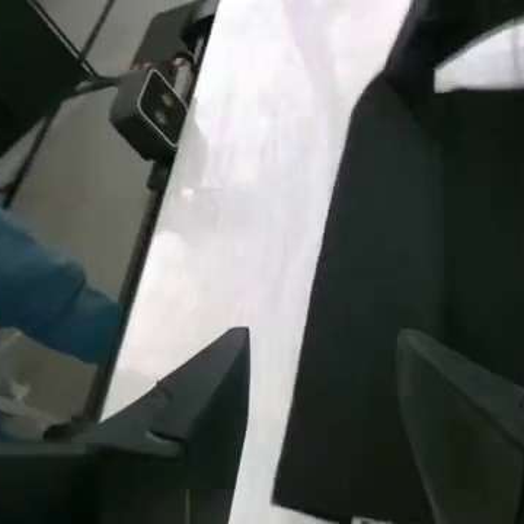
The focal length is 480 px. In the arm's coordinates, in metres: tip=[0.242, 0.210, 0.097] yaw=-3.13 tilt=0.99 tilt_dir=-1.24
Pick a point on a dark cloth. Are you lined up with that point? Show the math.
Dark cloth: at (428, 268)
Going straight down, the gripper lands at: (424, 440)
Offset right in the picture ≈ 0.014 m
Offset up in the picture ≈ 0.078 m
Picture right, in the arm's axes = (cos(yaw), sin(yaw)) = (cos(-3.13), sin(-3.13)) = (-1.000, -0.012)
Picture up, in the arm's axes = (-sin(yaw), cos(yaw)) = (0.012, -1.000)
Move = offset right × picture right + offset up × picture up = 0.014 × (-1.000, -0.012) + 0.078 × (0.012, -1.000) = (-0.013, -0.078) m
New position = tip + move = (0.242, 0.210) + (-0.013, -0.078) = (0.229, 0.132) m
Distance to move = √((-0.013)² + (-0.078)²) = 0.079 m
Lined up (within 0.02 m)? 0.079 ≥ 0.02, so no
